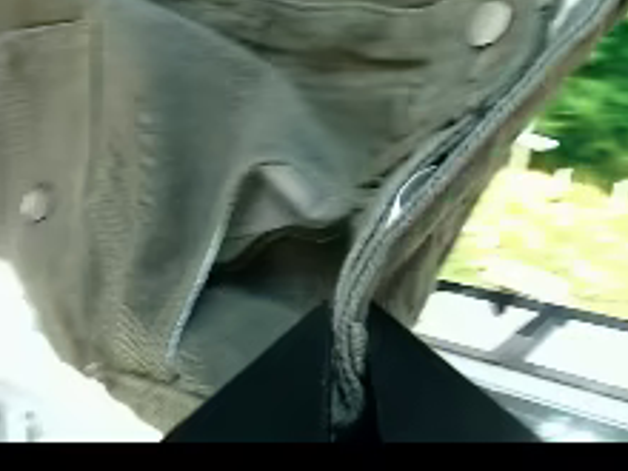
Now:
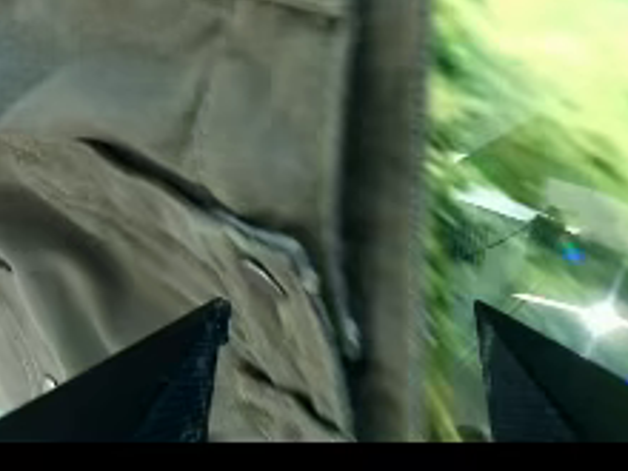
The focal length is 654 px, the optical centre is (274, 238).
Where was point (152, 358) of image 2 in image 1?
on the gripper
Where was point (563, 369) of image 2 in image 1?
on the gripper
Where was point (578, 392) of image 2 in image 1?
on the gripper
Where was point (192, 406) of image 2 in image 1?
on the gripper
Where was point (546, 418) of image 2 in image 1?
on the gripper
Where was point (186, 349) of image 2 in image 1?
on the gripper
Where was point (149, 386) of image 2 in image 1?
on the gripper
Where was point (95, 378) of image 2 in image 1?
on the gripper
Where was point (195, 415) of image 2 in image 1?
on the gripper
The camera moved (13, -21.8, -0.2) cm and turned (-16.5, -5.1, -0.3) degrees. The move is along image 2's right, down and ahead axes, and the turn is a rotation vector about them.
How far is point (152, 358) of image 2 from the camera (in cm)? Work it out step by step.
Same point in image 1: it moves with the camera, so can't triangulate
Estimated depth ≈ 13.0 cm
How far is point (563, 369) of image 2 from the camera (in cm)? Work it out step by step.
Same point in image 1: it moves with the camera, so can't triangulate
Estimated depth ≈ 12.4 cm
